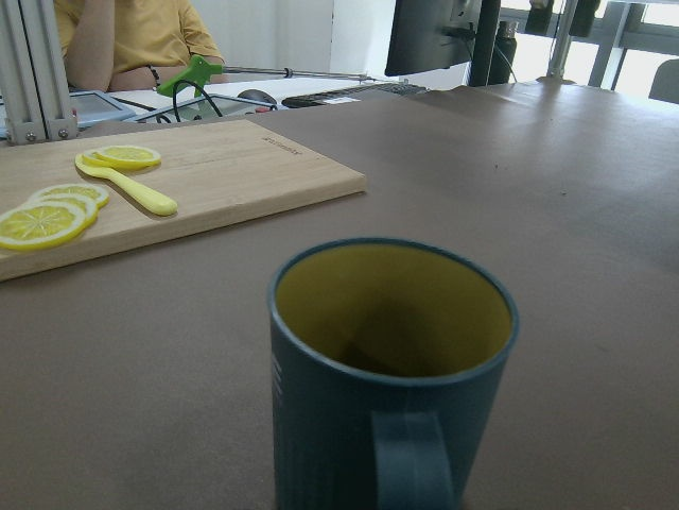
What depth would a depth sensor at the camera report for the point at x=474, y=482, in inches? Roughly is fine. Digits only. 8
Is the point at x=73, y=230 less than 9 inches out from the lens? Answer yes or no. No
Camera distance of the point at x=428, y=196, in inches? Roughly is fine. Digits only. 20
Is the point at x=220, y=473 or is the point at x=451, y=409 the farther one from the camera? point at x=220, y=473
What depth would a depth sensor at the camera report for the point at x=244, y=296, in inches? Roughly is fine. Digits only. 13
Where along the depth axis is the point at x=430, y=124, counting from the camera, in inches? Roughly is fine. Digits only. 30
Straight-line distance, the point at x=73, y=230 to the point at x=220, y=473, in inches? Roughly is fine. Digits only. 8
